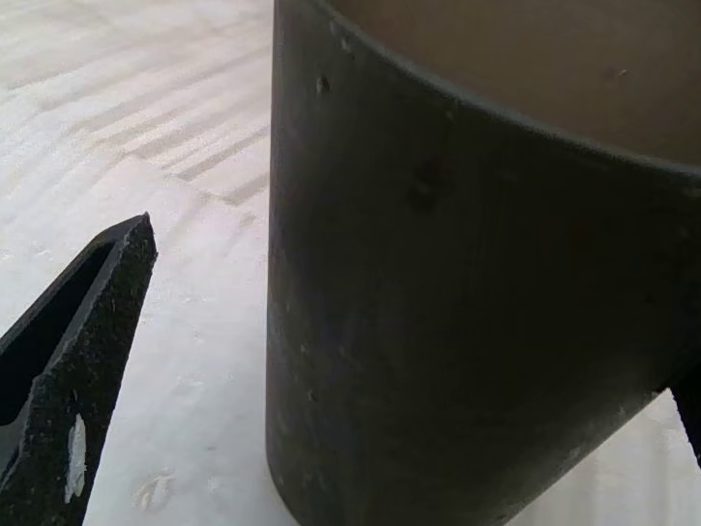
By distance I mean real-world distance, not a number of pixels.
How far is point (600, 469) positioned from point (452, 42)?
0.12 metres

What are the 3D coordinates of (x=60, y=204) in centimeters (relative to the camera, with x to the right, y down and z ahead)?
(-9.8, -2.0, 20.9)

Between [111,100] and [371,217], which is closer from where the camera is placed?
[371,217]

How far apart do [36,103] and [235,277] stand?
123 mm

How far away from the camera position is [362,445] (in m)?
0.10

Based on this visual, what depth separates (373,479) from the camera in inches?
4.08

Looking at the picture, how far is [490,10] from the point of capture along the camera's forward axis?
0.373 ft

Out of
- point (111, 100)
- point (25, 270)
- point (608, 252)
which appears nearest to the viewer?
point (608, 252)

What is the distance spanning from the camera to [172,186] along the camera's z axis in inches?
8.84

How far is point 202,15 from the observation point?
0.32 metres

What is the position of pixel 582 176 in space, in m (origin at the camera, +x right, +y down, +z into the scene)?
(0.020, -0.007, 0.054)

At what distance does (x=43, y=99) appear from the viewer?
0.25 meters

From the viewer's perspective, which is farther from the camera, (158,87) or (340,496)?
(158,87)

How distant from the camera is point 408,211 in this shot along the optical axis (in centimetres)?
6.7

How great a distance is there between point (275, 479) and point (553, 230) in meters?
0.11

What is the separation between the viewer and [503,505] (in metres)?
0.11

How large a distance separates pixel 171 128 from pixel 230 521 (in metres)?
0.16

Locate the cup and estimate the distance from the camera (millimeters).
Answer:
(487, 294), 69 millimeters
